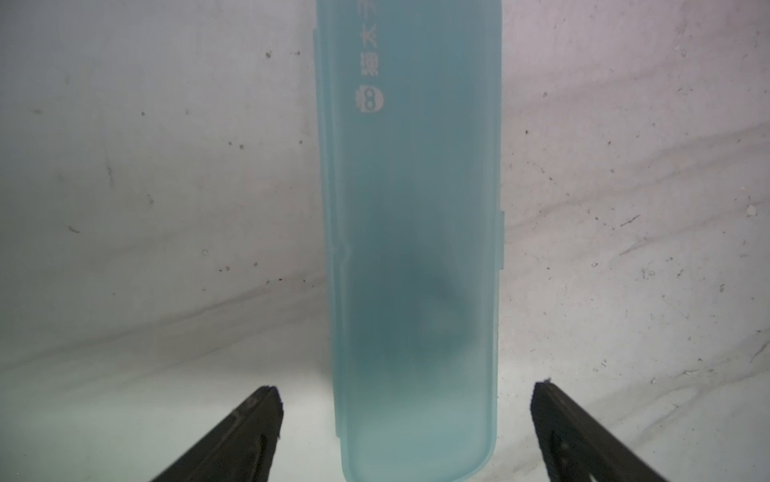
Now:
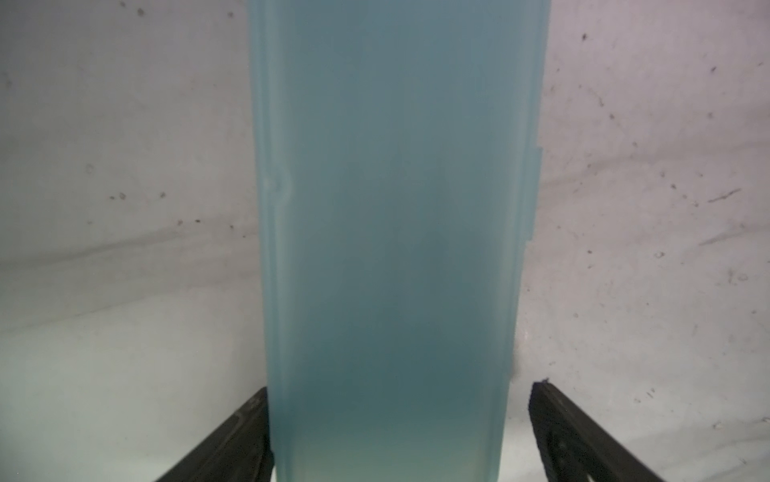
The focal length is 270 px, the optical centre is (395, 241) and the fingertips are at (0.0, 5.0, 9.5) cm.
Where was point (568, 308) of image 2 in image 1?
[539, 309]
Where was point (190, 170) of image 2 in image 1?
[274, 245]
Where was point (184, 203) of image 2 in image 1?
[270, 268]
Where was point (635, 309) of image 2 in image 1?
[584, 304]
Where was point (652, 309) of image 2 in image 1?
[595, 302]
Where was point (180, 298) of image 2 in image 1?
[268, 335]
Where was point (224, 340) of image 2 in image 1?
[300, 362]
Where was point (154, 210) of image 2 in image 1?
[249, 275]
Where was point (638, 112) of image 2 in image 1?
[566, 174]
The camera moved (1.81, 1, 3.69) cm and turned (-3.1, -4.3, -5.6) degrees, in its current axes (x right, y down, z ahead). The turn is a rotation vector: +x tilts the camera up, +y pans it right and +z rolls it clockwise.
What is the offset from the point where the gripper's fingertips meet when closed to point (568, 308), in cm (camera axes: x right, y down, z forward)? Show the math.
In image 1: (539, 309)
Lens distortion: small
With the camera's turn undone = (539, 309) rotated by (3.1, 4.3, 5.6) degrees = (557, 311)
Parallax in x = 557 - 568 = -11 px
Pixels from centre = 557 - 395 = 162 px
Depth = (focal length * move right - pixels from centre * move ahead) / parallax = (270 * 1.81 - 162 * 3.69) / (-11) = (488.7 - 597.78) / (-11) = -109.08 / (-11) = 9.9 cm
Right of the camera ≈ 6.3 cm
Down from the camera ≈ 2.3 cm
From the fingertips = (right, down, depth) - fingertips = (6.3, 2.3, 9.9) - (0.0, 5.0, 9.5) = (6.3, -2.7, 0.4) cm
If I closed now, would that point be between the fingertips? no
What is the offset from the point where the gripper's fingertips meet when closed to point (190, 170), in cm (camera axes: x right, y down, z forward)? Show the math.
In image 1: (274, 245)
Lens distortion: small
With the camera's turn undone = (274, 245) rotated by (3.1, 4.3, 5.6) degrees = (298, 220)
Parallax in x = 298 - 190 = 108 px
Pixels from centre = 298 - 395 = -97 px
Depth = (focal length * move right - pixels from centre * move ahead) / parallax = (270 * 1.81 - (-97) * 3.69) / 108 = (488.7 - (-357.93)) / 108 = 846.63 / 108 = 7.8 cm
Right of the camera ≈ -6.0 cm
Down from the camera ≈ -1.9 cm
From the fingertips = (right, down, depth) - fingertips = (-6.0, -1.9, 7.8) - (0.0, 5.0, 9.5) = (-6.0, -6.9, -1.7) cm
If I closed now, would that point be between the fingertips? no
